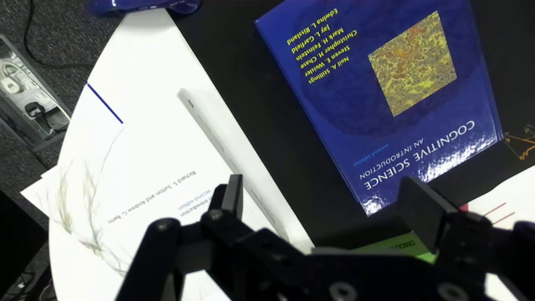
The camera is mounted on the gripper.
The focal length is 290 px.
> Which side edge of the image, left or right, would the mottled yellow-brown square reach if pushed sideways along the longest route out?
Left.
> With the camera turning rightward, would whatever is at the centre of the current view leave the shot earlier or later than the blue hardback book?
Earlier.
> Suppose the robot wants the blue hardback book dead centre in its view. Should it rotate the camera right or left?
Right.
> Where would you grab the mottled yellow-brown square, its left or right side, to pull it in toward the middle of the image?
Left.
